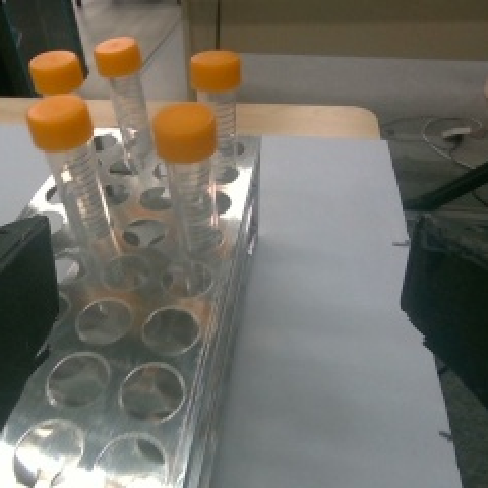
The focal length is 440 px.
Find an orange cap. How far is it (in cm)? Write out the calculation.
Location: (186, 129)
Edge pixels: (153, 132), (214, 132)
Span in the image = 214 − 153 = 61 px
Physical span ≈ 1.9 cm
Depth = focal length × physical span / span in the image = 440 × 1.9 / 61 = 13.7 cm
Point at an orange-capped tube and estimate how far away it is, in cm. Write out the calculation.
Location: (53, 66)
Edge pixels: (32, 75), (80, 69)
Span in the image = √((80 − 32)² + (75 − 69)²) = 48 px
Physical span ≈ 2.0 cm
Depth = focal length × physical span / span in the image = 440 × 2.0 / 48 = 18.3 cm
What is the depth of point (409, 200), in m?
1.395
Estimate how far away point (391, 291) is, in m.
0.250
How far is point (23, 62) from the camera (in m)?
1.588
